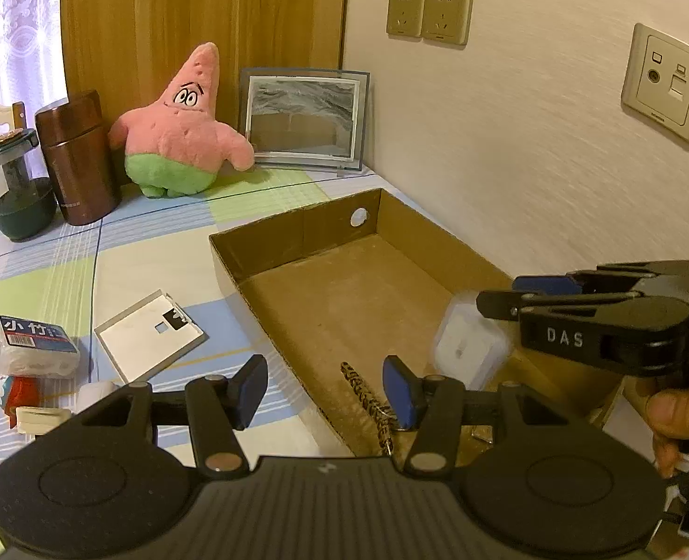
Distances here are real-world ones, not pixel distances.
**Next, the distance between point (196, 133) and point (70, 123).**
About 19.3 cm apart.

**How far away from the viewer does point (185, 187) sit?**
46.0 cm.

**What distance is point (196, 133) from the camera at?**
42.3 cm from the camera.

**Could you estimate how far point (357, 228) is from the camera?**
Roughly 41.2 cm.

